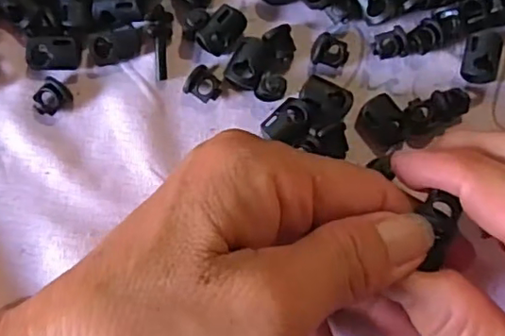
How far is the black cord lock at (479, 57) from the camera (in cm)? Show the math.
Opposite edges: (482, 30), (482, 85)
Physical span ≈ 2.2 cm
Span in pixels = 85 - 30 = 55 px
Focal length ≈ 560 px
Distance from the camera = focal length · physical span / span in pixels = 560 · 2.2 / 55 = 22.4 cm
